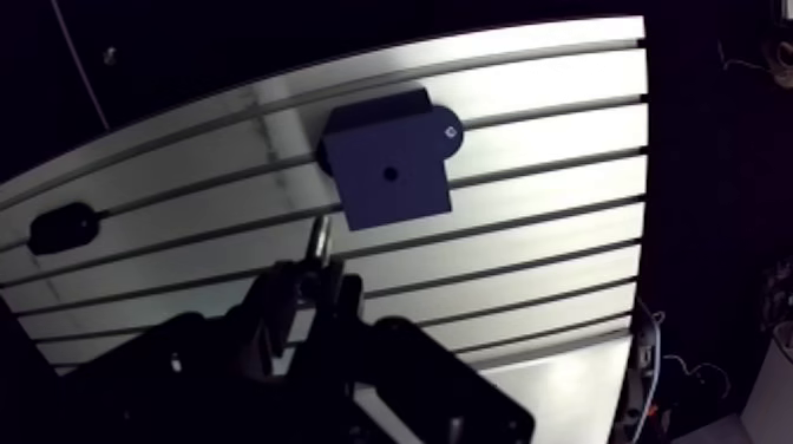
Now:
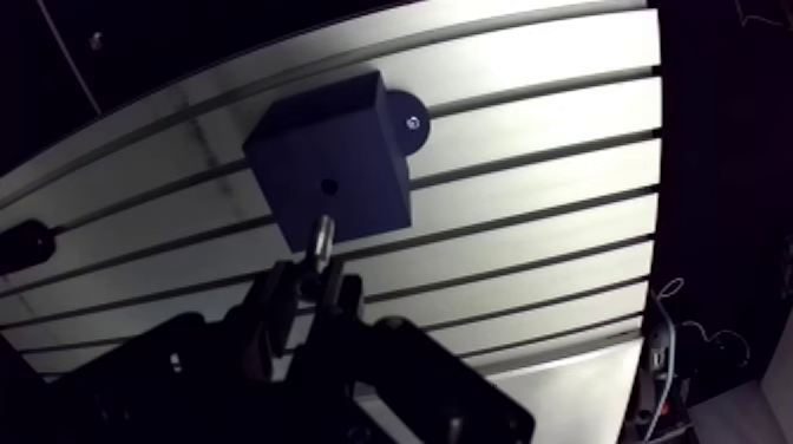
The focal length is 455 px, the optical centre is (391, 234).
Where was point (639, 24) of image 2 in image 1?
[629, 60]
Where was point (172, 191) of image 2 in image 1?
[229, 182]
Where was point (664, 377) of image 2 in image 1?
[651, 374]
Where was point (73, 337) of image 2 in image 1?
[98, 324]
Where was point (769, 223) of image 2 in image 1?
[749, 258]
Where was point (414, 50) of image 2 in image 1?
[454, 73]
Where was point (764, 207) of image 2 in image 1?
[743, 242]
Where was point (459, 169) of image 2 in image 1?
[482, 175]
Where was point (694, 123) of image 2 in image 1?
[677, 161]
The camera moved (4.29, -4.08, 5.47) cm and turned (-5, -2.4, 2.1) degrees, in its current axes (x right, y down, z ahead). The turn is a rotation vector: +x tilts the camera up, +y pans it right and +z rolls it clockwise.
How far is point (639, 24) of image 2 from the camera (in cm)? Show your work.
Same point in image 1: (629, 60)
Lens distortion: too large to triangulate
Estimated depth: about 24.5 cm
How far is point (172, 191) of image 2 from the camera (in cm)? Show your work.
Same point in image 1: (229, 182)
Lens distortion: too large to triangulate
Estimated depth: about 32.7 cm
